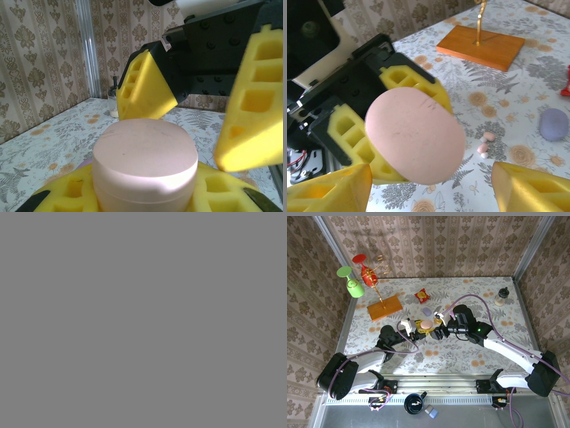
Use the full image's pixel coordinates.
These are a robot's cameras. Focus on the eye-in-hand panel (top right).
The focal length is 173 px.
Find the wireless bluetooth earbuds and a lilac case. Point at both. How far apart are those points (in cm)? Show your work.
Wireless bluetooth earbuds: at (484, 143), depth ≈ 31.7 cm
Lilac case: at (554, 124), depth ≈ 29.8 cm
Offset across the image ≈ 12.2 cm
Depth offset = 31.7 − 29.8 = 1.9 cm
Total distance = √(offset across the image² + depth offset²) = √(12.2² + 1.9²) = 12.3 cm
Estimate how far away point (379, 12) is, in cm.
58.3
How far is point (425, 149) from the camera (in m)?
0.084
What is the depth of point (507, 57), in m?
0.425
